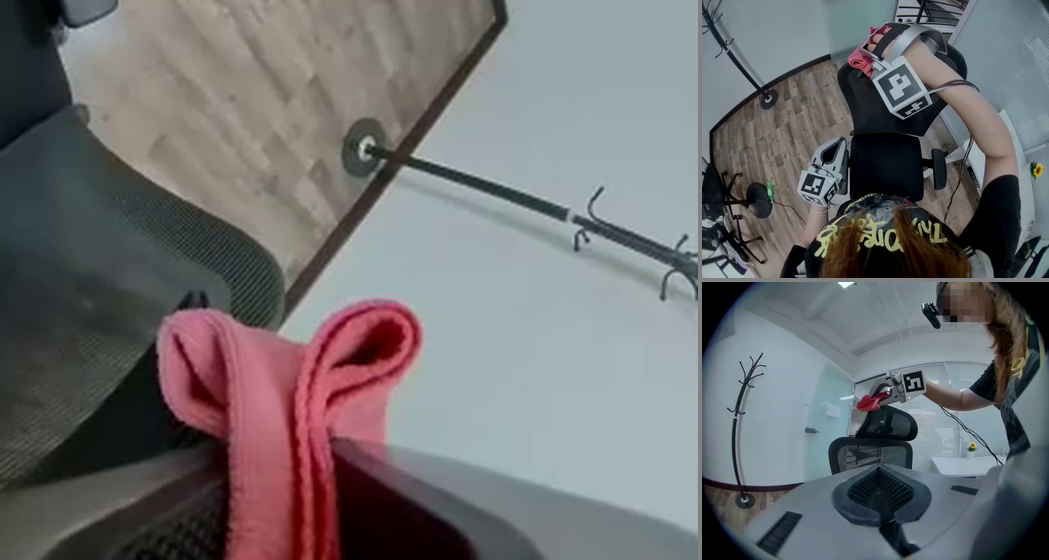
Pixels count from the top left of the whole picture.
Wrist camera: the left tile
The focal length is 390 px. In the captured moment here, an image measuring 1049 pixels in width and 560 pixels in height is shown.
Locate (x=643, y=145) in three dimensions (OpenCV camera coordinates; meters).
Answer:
(1.333, -0.578, 1.494)

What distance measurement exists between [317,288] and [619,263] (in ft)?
4.23

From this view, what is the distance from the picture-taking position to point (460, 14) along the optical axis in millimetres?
1923

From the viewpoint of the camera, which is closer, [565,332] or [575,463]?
[575,463]

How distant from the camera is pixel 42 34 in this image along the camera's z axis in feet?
1.44

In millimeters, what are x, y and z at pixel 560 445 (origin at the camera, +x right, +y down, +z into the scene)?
(702, 547, 1179)

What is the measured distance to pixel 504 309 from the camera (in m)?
1.48

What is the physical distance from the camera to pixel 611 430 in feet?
3.71

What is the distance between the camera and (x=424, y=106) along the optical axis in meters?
2.04

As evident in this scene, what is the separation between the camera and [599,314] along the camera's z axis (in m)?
1.32

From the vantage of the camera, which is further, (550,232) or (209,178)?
(550,232)

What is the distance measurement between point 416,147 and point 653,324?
1.36 meters

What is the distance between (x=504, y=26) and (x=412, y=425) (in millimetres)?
2431

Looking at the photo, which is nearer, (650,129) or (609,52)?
(650,129)

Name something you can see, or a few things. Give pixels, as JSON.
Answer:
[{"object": "mesh backrest", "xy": [8, 299]}]

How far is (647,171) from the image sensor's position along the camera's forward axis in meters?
1.44

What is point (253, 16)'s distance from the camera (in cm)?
113.9

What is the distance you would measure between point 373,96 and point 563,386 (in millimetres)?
1454
